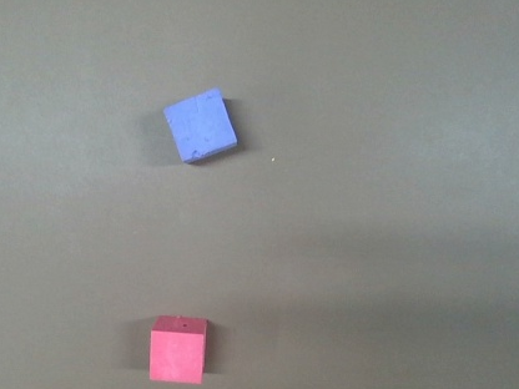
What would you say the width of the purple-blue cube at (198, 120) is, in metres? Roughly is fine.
0.06 metres

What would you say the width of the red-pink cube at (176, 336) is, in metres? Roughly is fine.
0.06 metres

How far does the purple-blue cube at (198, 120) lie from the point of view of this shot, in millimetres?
499 millimetres

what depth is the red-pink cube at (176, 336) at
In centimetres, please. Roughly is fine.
54 centimetres

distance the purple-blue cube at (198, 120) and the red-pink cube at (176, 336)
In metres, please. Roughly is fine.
0.23 metres

